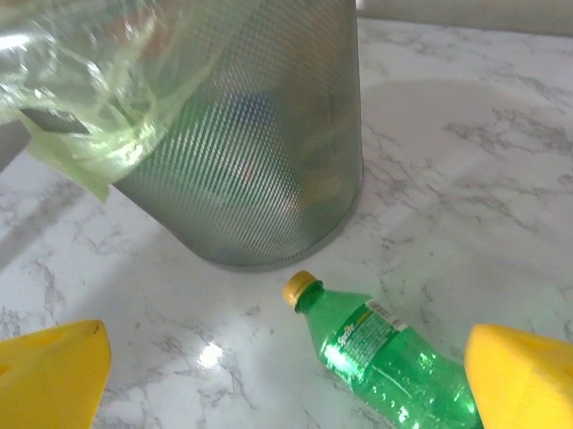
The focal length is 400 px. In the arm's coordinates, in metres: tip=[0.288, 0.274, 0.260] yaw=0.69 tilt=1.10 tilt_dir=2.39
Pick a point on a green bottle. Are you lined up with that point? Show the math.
Green bottle: pixel (397, 365)
Where the gripper would land, going straight down: below the image
Gap right in the image ~ 0.025 m
Gap up in the image ~ 0.039 m
Image right, in the arm's axes = (cos(yaw), sin(yaw)) = (cos(0.69), sin(0.69)) = (0.771, 0.637)
Image up, in the arm's axes = (-sin(yaw), cos(yaw)) = (-0.637, 0.771)
Move = gap right * image right + gap up * image up = 0.025 * (0.771, 0.637) + 0.039 * (-0.637, 0.771) = (-0.006, 0.046) m
Target = tip + move = (0.288, 0.274) + (-0.006, 0.046) = (0.282, 0.320) m
Length of the move = sqrt((-0.006)**2 + 0.046**2) = 0.046 m
Lined up (within 0.02 m)? 0.046 >= 0.02, so no
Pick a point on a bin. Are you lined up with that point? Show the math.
Bin: pixel (255, 148)
Where the gripper would land, going straight down: below the image
Gap right in the image ~ -0.038 m
Gap up in the image ~ 0.135 m
Image right, in the arm's axes = (cos(yaw), sin(yaw)) = (cos(0.69), sin(0.69)) = (0.771, 0.637)
Image up, in the arm's axes = (-sin(yaw), cos(yaw)) = (-0.637, 0.771)
Move = gap right * image right + gap up * image up = -0.038 * (0.771, 0.637) + 0.135 * (-0.637, 0.771) = (-0.115, 0.080) m
Target = tip + move = (0.288, 0.274) + (-0.115, 0.080) = (0.173, 0.354) m
Length of the move = sqrt((-0.115)**2 + 0.080**2) = 0.140 m
Lined up (within 0.02 m)? 0.140 >= 0.02, so no
